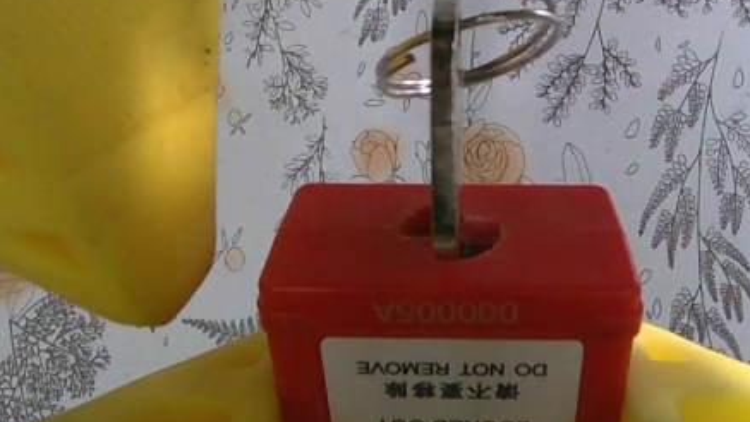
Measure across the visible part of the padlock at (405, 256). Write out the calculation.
Real size ≈ 3.7 cm
Edge pixels: (270, 256), (630, 256)
Size in the image = 630 − 270 = 360 px
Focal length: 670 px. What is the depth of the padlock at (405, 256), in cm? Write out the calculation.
Depth = focal length × real size / size in the image = 670 × 3.7 / 360 = 6.9 cm
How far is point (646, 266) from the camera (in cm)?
21.4
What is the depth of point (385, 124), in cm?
23.8
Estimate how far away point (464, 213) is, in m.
0.074
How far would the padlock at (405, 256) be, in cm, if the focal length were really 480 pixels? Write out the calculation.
Depth = focal length × real size / size in the image = 480 × 3.7 / 360 = 4.9 cm
